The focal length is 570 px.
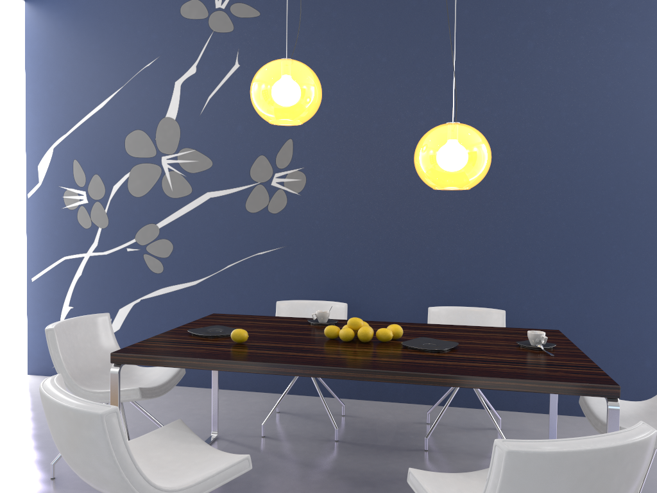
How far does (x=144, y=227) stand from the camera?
15.4 ft

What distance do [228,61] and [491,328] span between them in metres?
2.87

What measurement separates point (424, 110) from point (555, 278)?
154 centimetres

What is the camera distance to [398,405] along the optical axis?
427 cm

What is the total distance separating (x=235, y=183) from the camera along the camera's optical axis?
4518 mm

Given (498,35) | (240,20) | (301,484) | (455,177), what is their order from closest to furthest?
(455,177)
(301,484)
(498,35)
(240,20)

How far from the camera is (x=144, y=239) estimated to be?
4.69 metres

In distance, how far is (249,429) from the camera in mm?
3723

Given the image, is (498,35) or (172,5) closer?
(498,35)

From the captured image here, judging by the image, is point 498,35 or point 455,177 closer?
point 455,177

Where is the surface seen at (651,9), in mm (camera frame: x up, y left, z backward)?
(1612, -2202, -3878)

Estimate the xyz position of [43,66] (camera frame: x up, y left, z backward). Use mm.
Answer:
(1524, 2416, -4819)

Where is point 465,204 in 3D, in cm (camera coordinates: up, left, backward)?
(31, -100, -417)

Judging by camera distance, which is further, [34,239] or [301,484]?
[34,239]

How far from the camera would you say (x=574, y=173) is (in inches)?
158

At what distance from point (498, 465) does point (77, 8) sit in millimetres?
4855

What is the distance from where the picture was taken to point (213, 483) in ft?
6.36

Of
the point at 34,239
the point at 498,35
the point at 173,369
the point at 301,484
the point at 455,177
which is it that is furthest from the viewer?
the point at 34,239

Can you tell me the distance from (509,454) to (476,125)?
10.2ft

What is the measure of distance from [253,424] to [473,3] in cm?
334

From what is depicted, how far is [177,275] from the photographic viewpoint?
15.2ft

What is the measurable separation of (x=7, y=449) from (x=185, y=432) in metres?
1.73

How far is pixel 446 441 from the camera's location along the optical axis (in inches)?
140
